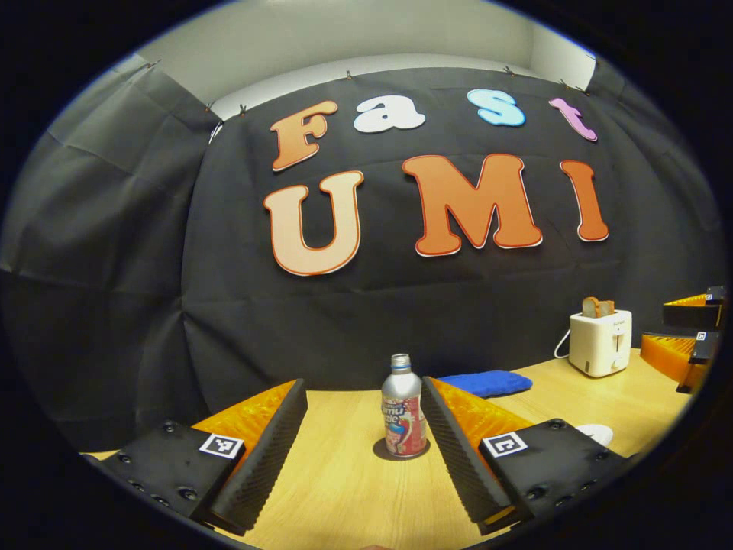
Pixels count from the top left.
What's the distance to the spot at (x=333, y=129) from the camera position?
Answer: About 26.3 in.
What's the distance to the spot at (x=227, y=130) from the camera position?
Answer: About 30.0 in.
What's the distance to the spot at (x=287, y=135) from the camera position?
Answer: About 27.4 in.
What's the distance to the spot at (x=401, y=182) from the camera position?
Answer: About 23.9 in.
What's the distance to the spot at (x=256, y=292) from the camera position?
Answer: About 24.6 in.
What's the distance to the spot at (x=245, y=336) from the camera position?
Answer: About 24.1 in.
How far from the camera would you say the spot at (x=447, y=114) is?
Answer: Close to 24.2 in.
